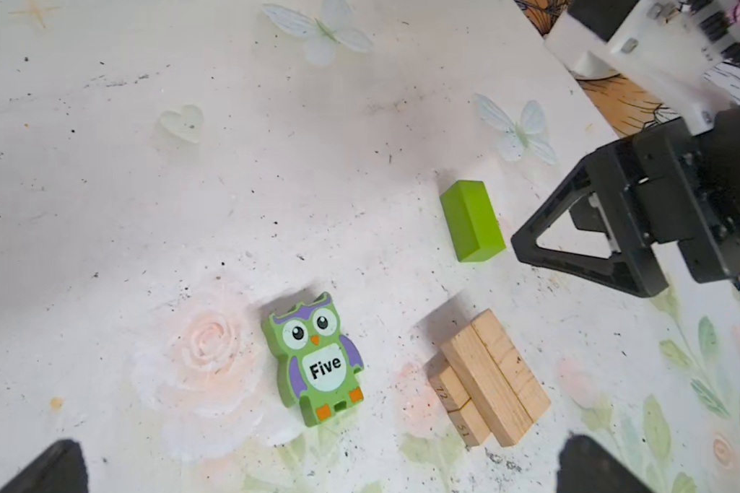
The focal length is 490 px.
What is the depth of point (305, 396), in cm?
30.0
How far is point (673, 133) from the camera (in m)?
0.214
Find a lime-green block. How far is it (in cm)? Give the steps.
Position in the image: (470, 215)
Edges: (457, 182), (484, 259)
Span in pixels = √((484 − 457)² + (259 − 182)²) = 82 px
Real span ≈ 6.5 cm
Depth = focal length × real span ÷ span in pixels = 490 × 6.5 ÷ 82 = 38.8 cm
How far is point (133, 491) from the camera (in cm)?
26.0
